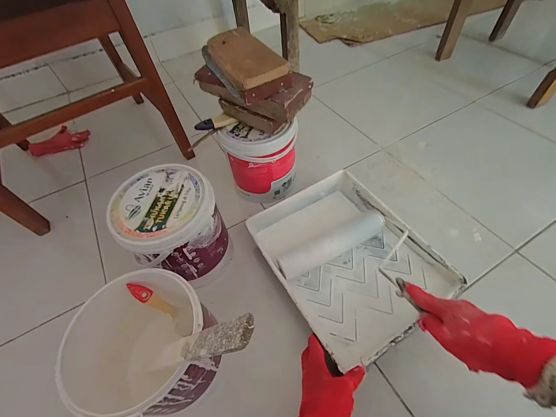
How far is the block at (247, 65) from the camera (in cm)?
49.9
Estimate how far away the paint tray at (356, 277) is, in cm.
56.2
